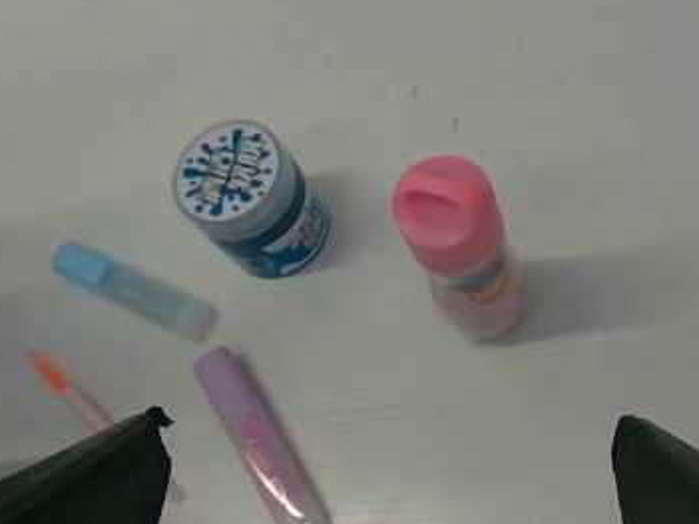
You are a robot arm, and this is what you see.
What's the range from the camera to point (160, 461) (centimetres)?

14.9

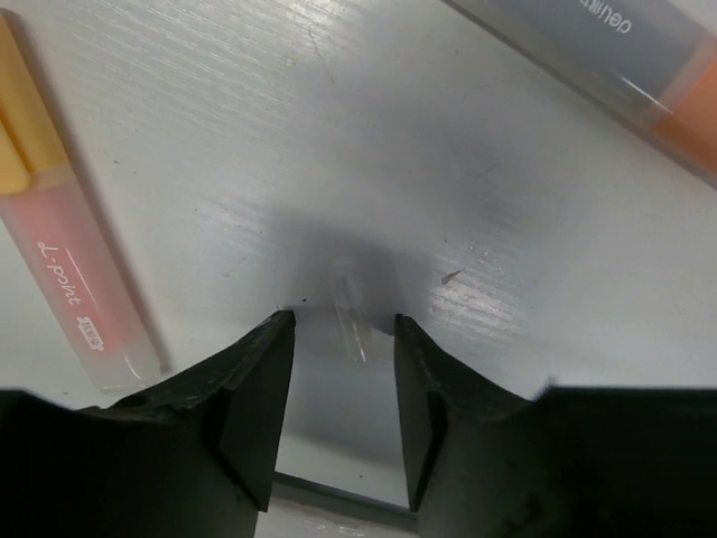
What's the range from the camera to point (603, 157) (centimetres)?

12.8

